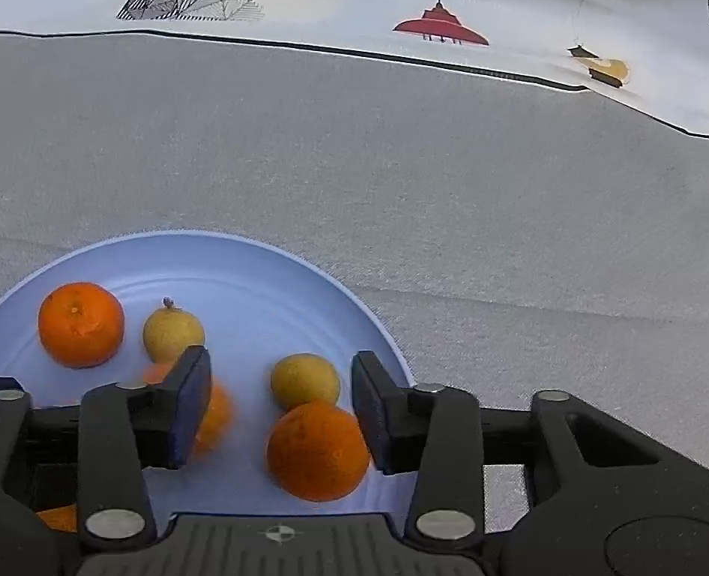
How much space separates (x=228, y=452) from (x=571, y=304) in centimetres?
19.2

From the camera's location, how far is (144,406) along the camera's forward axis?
0.099m

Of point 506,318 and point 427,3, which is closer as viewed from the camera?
point 506,318

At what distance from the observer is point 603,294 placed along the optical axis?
29.6 centimetres

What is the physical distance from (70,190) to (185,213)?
0.238 ft

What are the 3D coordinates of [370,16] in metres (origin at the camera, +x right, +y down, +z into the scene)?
(0.018, -0.227, 0.433)

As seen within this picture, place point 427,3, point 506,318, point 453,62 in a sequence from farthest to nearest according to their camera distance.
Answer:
point 427,3 → point 453,62 → point 506,318

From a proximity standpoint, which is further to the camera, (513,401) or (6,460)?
(513,401)

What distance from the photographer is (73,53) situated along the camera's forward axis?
0.358m

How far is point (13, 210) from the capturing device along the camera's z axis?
274 millimetres

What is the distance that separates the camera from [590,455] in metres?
0.087

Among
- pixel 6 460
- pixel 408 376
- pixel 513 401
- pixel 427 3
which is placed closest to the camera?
pixel 6 460

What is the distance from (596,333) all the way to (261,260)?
179 millimetres

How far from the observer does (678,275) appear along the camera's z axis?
31.1 cm

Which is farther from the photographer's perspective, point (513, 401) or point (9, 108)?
point (9, 108)

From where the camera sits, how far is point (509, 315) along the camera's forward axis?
28.1cm

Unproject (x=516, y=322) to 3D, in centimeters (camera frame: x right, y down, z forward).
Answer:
(8.3, 1.8, 27.9)

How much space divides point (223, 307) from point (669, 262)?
0.882ft

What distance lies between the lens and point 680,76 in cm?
45.2

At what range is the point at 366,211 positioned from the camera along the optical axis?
30.8cm

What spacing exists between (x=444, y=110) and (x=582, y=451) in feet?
1.038

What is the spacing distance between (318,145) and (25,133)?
191mm

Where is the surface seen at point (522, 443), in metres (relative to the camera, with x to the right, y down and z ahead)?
(0.031, 0.029, 0.098)
